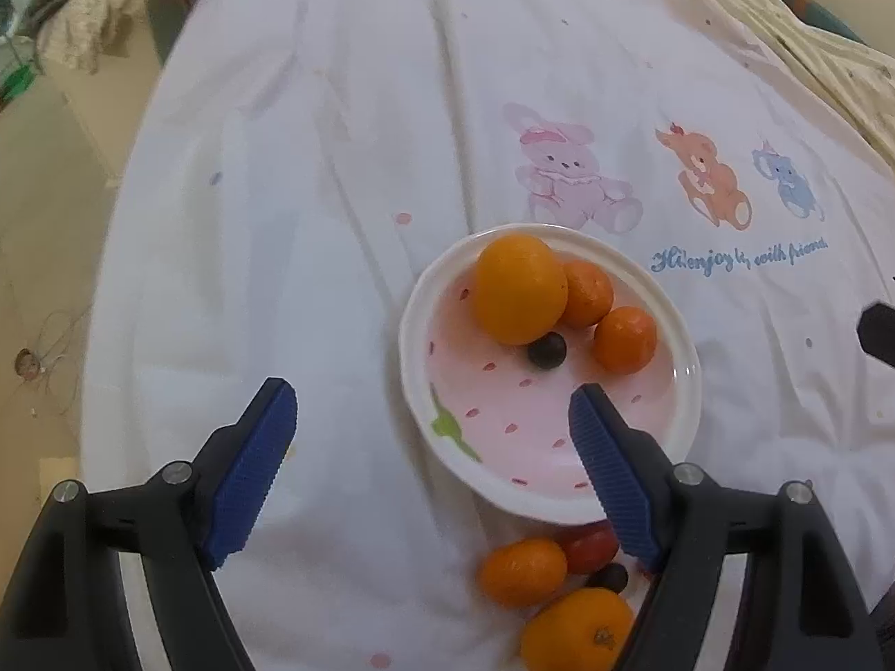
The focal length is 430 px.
### Let me check the distance from the large orange at pixel 519,297 to the small dark fruit at pixel 546,354. Give it in cm.
5.0 centimeters

### Ignore everything else; how wide is the large orange at pixel 519,297 in cm?
5.4 centimeters

### Range to the small dark fruit at pixel 546,354 in cm?
25.2 centimeters

